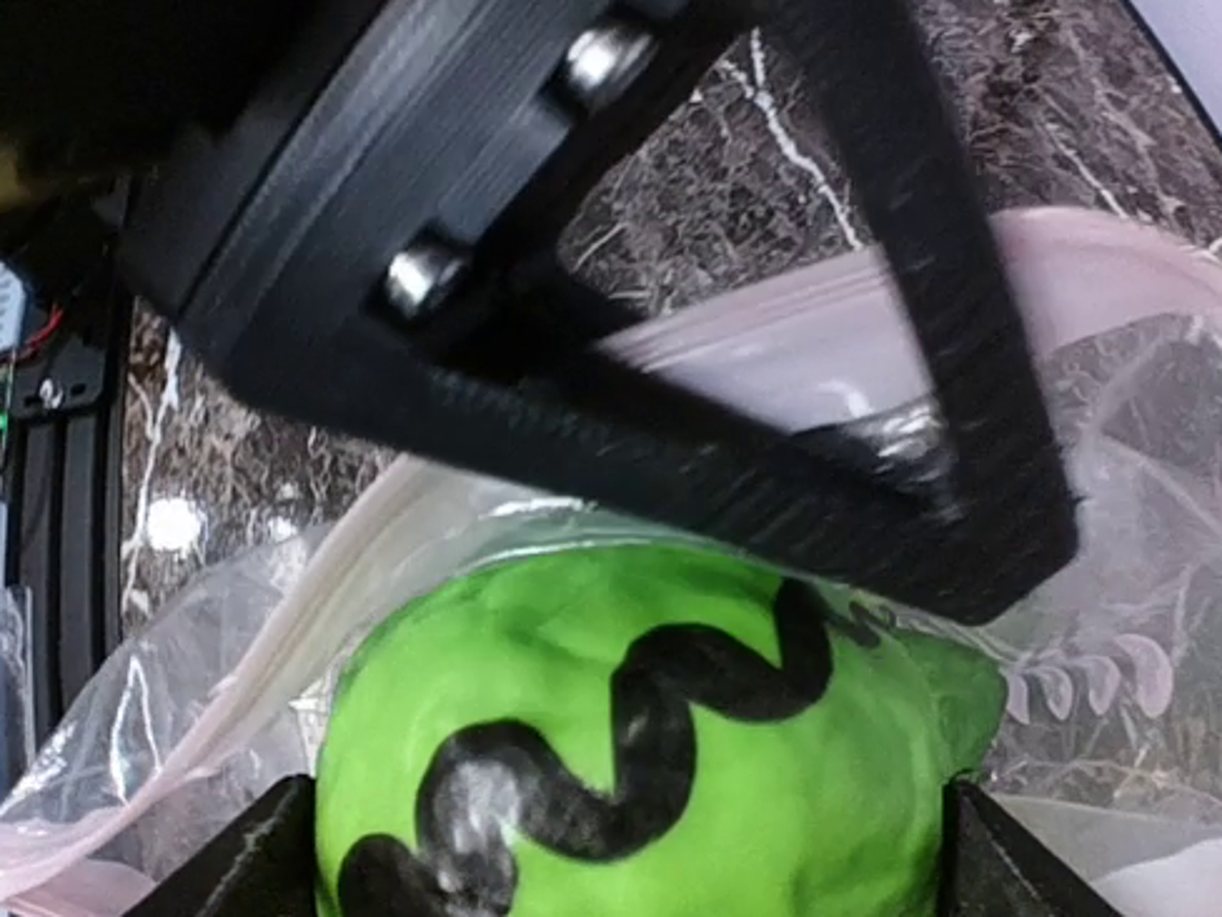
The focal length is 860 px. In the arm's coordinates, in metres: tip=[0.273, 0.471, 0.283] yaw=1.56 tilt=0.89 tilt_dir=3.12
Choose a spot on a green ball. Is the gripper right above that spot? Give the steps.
Green ball: pixel (762, 860)
Spot straight below the gripper: (628, 833)
Gap right in the image ≈ 0.012 m
Gap up in the image ≈ -0.001 m
Image right, in the arm's axes = (cos(yaw), sin(yaw)) = (cos(1.56), sin(1.56)) = (0.011, 1.000)
Image up, in the arm's axes = (-sin(yaw), cos(yaw)) = (-1.000, 0.011)
Move = gap right · image right + gap up · image up = 0.012 · (0.011, 1.000) + (-0.001) · (-1.000, 0.011) = (0.001, 0.012) m
Target = tip + move = (0.273, 0.471) + (0.001, 0.012) = (0.274, 0.483) m
Length of the move = √(0.001² + 0.012²) = 0.012 m
Lined up (within 0.02 m)? 0.012 < 0.02, so yes
